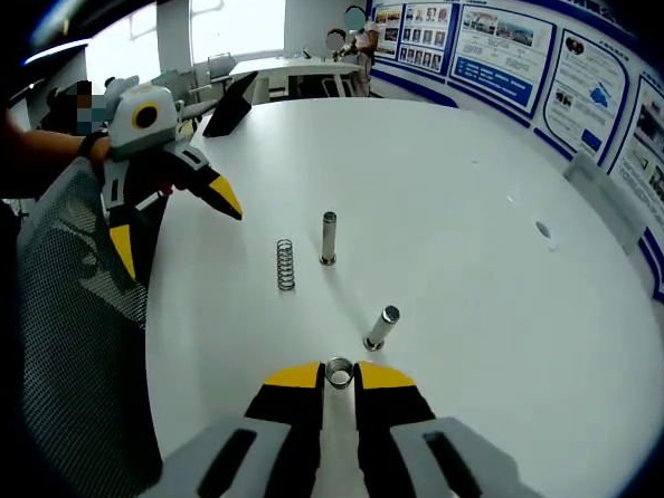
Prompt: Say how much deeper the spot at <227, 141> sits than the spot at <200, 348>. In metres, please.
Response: 0.256

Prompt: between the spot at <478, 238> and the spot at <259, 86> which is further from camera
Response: spot at <259, 86>

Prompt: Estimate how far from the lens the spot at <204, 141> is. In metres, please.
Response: 0.437

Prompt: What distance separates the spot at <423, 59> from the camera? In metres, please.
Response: 2.159

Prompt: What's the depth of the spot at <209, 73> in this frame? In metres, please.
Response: 2.713

